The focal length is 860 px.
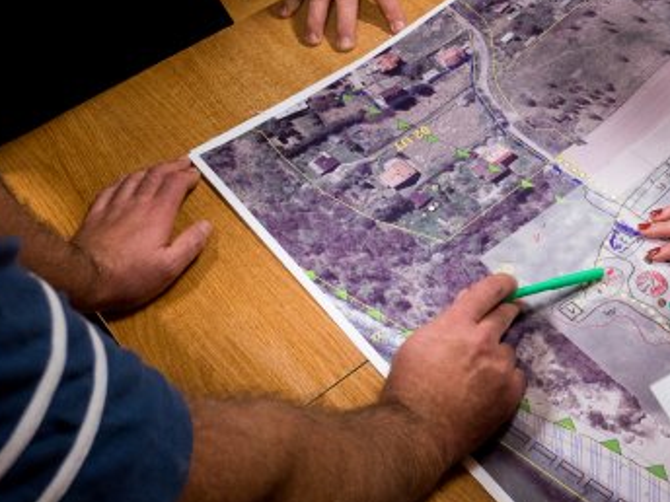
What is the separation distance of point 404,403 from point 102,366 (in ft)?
0.78

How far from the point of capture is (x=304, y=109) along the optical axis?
2.94ft

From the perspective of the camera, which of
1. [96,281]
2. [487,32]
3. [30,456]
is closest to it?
[30,456]

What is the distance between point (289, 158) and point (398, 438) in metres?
0.34

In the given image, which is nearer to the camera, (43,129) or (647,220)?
(647,220)

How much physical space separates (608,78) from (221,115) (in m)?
0.41

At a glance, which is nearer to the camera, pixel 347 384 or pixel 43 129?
pixel 347 384

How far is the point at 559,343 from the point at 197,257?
334 millimetres

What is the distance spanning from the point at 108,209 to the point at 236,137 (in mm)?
140

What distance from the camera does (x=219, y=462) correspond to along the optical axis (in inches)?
21.5

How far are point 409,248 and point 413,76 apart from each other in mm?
225

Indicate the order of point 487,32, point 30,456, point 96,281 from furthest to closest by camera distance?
point 487,32, point 96,281, point 30,456

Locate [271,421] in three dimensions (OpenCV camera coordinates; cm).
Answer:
(-4, 11, 60)

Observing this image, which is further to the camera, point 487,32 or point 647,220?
point 487,32

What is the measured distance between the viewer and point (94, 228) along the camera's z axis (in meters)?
0.83

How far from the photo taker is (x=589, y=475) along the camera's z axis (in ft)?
2.01

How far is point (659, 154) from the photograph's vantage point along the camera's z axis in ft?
2.52

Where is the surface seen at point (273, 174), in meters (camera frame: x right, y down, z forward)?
(-0.06, -0.08, 0.85)

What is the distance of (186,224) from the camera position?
2.74ft

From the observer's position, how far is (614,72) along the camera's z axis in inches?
33.2

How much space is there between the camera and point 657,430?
0.61 meters

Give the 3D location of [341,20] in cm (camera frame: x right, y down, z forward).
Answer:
(1, -26, 96)

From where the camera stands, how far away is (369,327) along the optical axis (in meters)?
0.73
